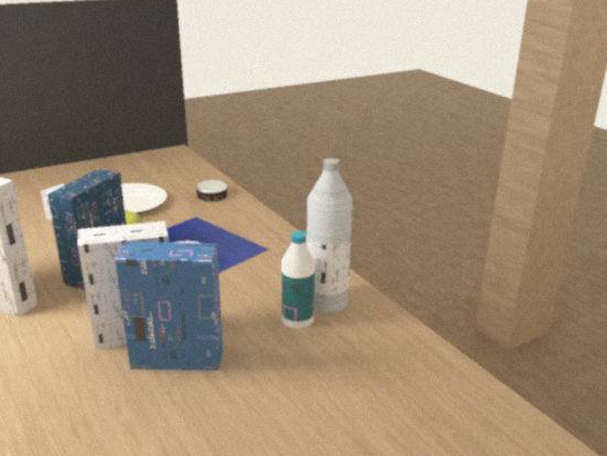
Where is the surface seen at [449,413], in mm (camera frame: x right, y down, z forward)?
(244, 309, 1117)

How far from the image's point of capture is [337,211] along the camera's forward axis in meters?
1.30

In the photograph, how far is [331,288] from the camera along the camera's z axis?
4.505 ft

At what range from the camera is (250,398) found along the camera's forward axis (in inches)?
45.21

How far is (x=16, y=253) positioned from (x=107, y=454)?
1.625 ft

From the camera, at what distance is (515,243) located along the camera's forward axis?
2658 millimetres

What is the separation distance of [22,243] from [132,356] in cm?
34.3

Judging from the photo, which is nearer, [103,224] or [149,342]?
[149,342]

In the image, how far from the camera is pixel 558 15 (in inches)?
89.94

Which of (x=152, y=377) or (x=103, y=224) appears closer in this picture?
(x=152, y=377)

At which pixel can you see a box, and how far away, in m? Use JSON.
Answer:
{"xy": [170, 305], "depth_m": 1.159}

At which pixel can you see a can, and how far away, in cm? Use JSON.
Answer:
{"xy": [211, 191], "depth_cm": 188.0}

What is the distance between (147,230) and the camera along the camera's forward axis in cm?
123.2

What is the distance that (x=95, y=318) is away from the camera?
1246mm

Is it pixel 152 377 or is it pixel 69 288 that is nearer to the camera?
pixel 152 377

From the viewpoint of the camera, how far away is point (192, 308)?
1.16m

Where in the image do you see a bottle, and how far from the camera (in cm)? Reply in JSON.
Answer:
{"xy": [330, 237], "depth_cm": 132.3}

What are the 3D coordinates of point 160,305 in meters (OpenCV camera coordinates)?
(-0.242, 0.131, 1.159)

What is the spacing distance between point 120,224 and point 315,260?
18.55 inches

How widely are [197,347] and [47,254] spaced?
60.3 cm
